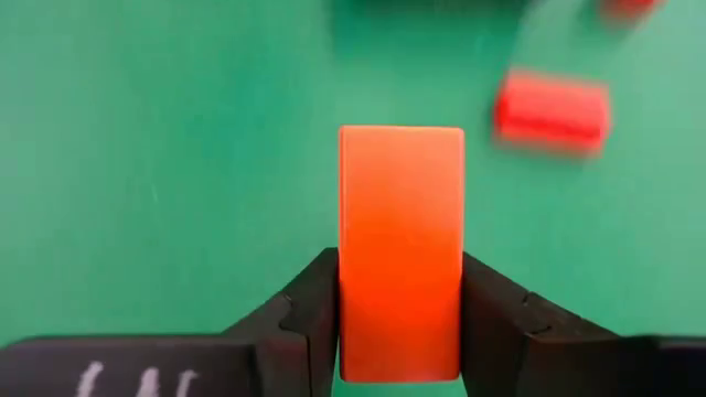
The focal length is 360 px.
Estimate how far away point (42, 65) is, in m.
0.177
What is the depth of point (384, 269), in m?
0.083
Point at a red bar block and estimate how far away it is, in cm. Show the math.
Location: (553, 109)
Edge pixels: (496, 103), (609, 122)
Size in pixels = sqrt((609 - 496)^2 + (122 - 103)^2) = 115 px
Real size ≈ 6.2 cm
Depth = focal length * real size / size in pixels = 360 * 6.2 / 115 = 19.4 cm
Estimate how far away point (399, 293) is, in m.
0.083
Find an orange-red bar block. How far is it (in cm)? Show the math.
Location: (400, 247)
Edge pixels: (340, 254), (461, 254)
Size in pixels = 461 - 340 = 121 px
Real size ≈ 2.8 cm
Depth = focal length * real size / size in pixels = 360 * 2.8 / 121 = 8.3 cm
